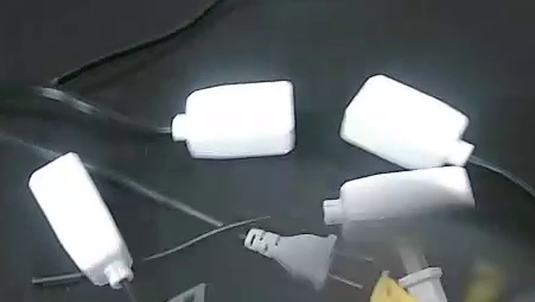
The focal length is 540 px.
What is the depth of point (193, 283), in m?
0.230
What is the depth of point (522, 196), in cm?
24.3
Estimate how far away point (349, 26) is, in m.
0.292
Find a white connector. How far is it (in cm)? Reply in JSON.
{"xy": [305, 255], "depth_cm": 22.6}
